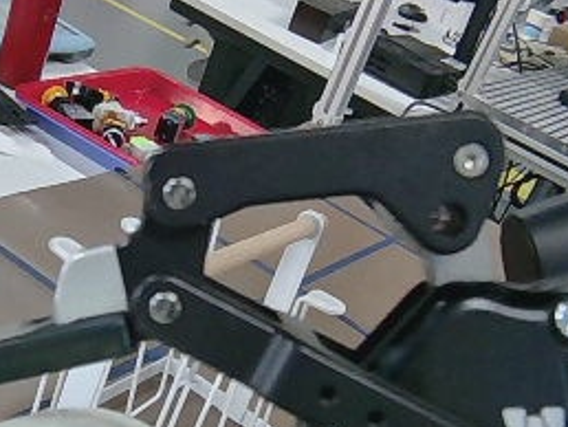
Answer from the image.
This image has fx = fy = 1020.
[request] What is the distance between the camera and point x=124, y=395 in cm?
[reply] Around 73.4 centimetres.
[request] Find the distance between point x=89, y=236 and the camera. Use cm.
[reply] Around 92.9 centimetres.
[request] Not the pixel distance, the real one: how far is point x=476, y=194 from point x=124, y=395 in cm?
[reply] Around 59.5 centimetres.
[request] Roughly how far is point x=89, y=236 from point x=111, y=386 in the actual scene in cm?
[reply] Around 23.6 centimetres.
[request] How far apart, point to point, are point x=509, y=287 and point x=135, y=75 in cm?
[reply] Around 137.6 centimetres.
